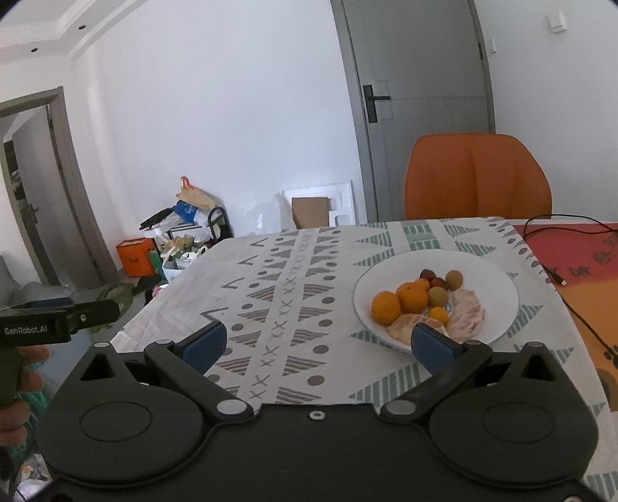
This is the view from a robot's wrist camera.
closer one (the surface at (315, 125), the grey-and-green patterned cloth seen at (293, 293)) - The grey-and-green patterned cloth seen at (293, 293).
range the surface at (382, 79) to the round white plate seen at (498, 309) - 1.6 meters.
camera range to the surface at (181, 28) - 1.4 meters.
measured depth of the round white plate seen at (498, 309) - 0.3 meters.
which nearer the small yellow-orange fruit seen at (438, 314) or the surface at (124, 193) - The small yellow-orange fruit seen at (438, 314).
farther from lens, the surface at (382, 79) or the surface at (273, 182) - The surface at (273, 182).
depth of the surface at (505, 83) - 1.1 meters.
